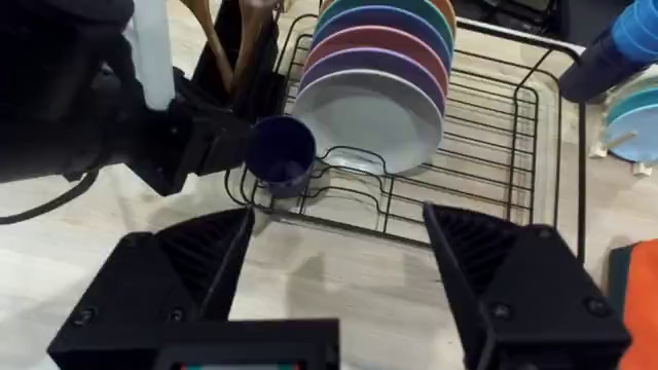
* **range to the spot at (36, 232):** 461 mm
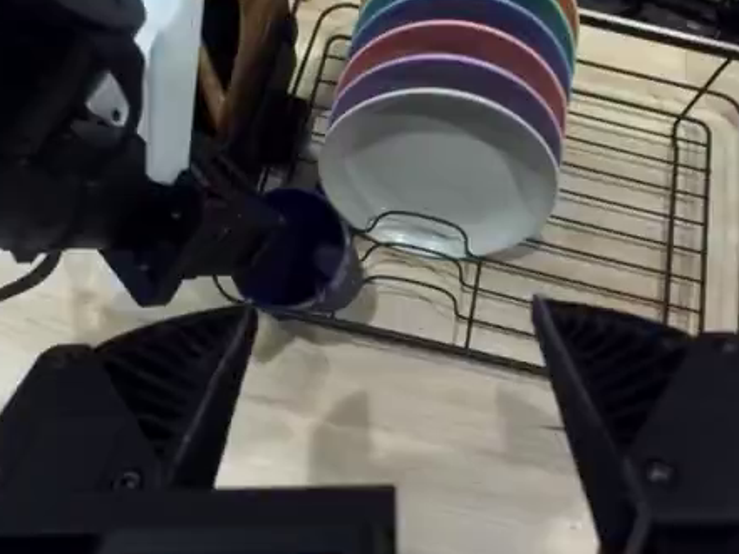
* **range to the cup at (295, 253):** 400 mm
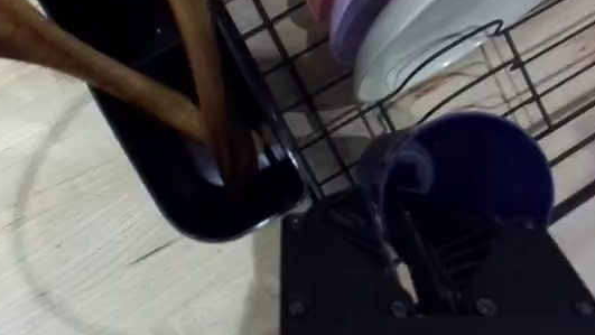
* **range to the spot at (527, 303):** 114 mm
